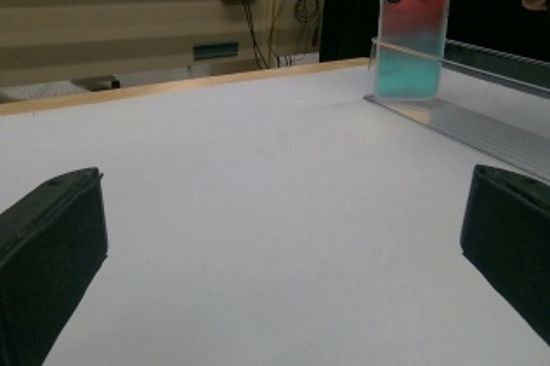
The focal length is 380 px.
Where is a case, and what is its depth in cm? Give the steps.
Pixel: (413, 35)
Edge pixels: (378, 30), (444, 37)
Size in pixels = √((444 − 378)² + (37 − 30)²) = 66 px
Real size ≈ 7.4 cm
Depth = focal length × real size / size in pixels = 380 × 7.4 / 66 = 42.6 cm
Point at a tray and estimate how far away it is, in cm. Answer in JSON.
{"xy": [517, 146], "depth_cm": 36.8}
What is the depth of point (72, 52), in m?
1.31
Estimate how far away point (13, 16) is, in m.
1.17
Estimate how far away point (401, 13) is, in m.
0.42
